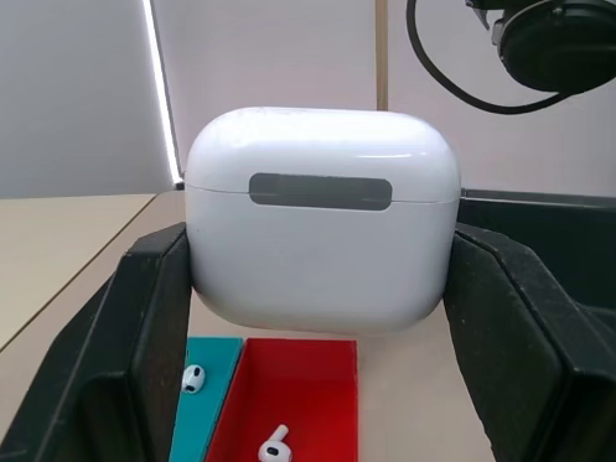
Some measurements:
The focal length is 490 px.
narrower than 100 mm, the white case seen at <319, 218>? (Y/N) Y
What is the depth value of the white case seen at <319, 218> (millimetres)? 87
